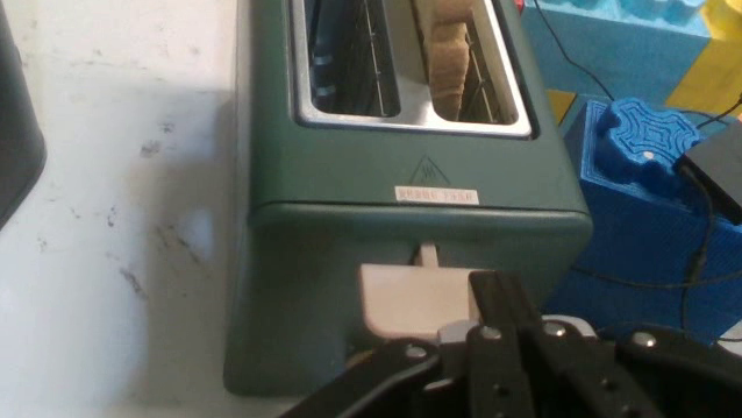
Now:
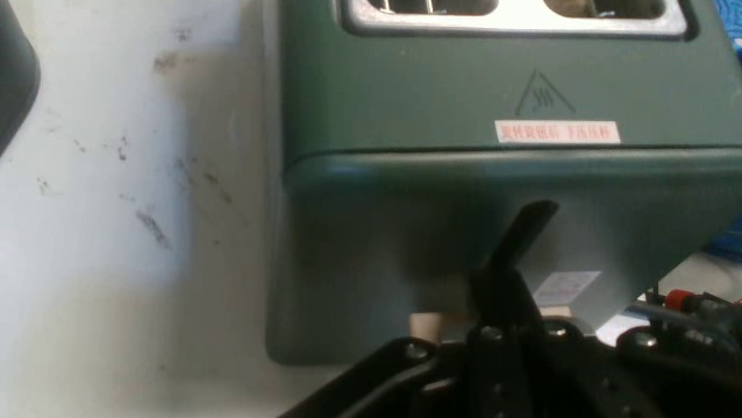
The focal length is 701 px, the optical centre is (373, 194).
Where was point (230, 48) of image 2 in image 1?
[205, 139]
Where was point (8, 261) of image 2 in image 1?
[10, 304]
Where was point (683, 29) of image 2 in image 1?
[529, 132]
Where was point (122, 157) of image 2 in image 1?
[110, 224]
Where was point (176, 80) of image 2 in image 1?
[159, 164]
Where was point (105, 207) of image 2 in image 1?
[93, 263]
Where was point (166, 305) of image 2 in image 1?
[141, 344]
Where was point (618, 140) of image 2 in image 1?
[477, 202]
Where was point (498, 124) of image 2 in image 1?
[397, 188]
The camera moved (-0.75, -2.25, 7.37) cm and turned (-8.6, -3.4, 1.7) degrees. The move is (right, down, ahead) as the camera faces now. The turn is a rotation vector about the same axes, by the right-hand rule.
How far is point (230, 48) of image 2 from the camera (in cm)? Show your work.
Same point in image 1: (205, 139)
Lens distortion: small
Corrected for the turn = (205, 139) rotated by (8.6, 3.4, -1.7) degrees = (242, 37)
Disparity in x = 242 - 230 = 12 px
Pixels from centre = 242 - 373 = -131 px
Depth = (focal length · move right - pixels from centre · move ahead) / disparity = (701 · (-0.75) - (-131) · 7.37) / 12 = (-525.75 - (-965.47)) / 12 = 439.72 / 12 = 36.6 cm
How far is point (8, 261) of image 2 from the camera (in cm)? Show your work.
Same point in image 1: (10, 304)
Lens distortion: small
Corrected for the turn = (10, 304) rotated by (8.6, 3.4, -1.7) degrees = (67, 206)
Disparity in x = 67 - 8 = 59 px
Pixels from centre = 67 - 373 = -306 px
Depth = (focal length · move right - pixels from centre · move ahead) / disparity = (701 · (-0.75) - (-306) · 7.37) / 59 = (-525.75 - (-2255.22)) / 59 = 1729.47 / 59 = 29.3 cm
